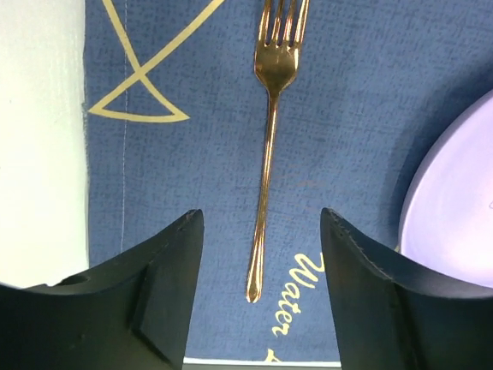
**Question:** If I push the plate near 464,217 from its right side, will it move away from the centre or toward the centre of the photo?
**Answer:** toward the centre

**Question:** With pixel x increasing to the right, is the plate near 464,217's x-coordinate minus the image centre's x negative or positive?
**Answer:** positive

